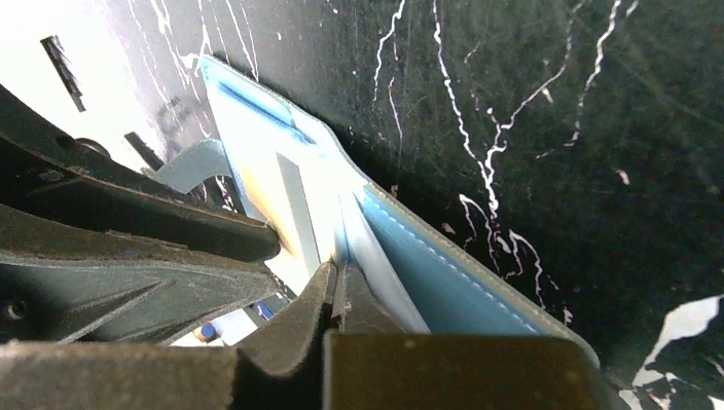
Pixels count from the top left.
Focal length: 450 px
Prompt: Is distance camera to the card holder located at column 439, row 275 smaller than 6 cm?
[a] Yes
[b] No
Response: [b] No

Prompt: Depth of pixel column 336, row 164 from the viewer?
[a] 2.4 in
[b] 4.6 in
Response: [b] 4.6 in

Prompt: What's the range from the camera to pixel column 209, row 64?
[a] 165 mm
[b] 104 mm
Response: [a] 165 mm

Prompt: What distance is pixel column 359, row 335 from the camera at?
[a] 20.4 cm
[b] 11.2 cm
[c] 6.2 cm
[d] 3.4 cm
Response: [d] 3.4 cm

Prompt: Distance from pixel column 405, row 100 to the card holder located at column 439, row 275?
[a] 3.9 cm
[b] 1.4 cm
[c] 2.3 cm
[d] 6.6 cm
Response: [a] 3.9 cm

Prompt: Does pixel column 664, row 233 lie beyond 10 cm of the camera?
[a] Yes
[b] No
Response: [b] No

